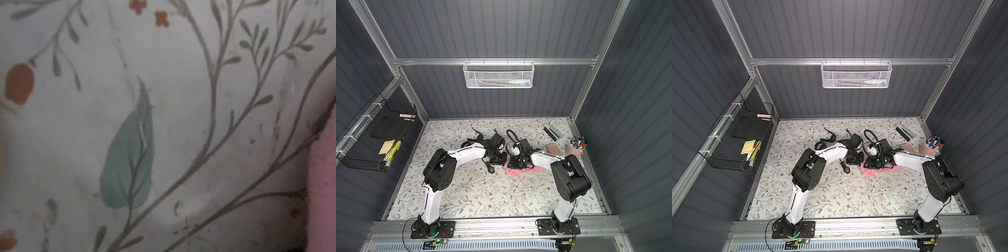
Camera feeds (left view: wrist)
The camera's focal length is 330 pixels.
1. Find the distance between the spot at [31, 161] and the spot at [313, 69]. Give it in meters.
0.090m
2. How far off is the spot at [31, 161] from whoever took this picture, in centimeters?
8.3cm
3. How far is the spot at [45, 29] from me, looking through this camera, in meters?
0.081m
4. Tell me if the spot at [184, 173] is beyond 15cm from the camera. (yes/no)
no
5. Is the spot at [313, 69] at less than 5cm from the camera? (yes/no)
no
